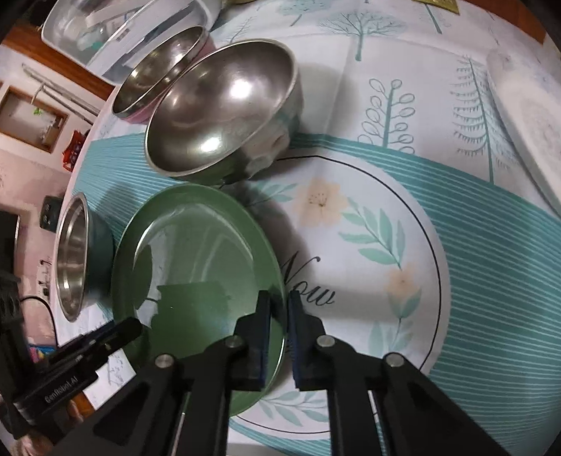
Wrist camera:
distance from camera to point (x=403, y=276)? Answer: About 11.0 cm.
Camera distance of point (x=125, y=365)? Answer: About 17.4 cm.
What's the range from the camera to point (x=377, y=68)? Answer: About 13.9 cm.
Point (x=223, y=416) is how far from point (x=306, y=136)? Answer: About 15.7 cm.
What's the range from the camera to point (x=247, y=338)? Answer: About 8.0 cm.
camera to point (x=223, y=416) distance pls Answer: About 4.3 cm.
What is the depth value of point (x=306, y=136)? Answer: About 14.7 cm.
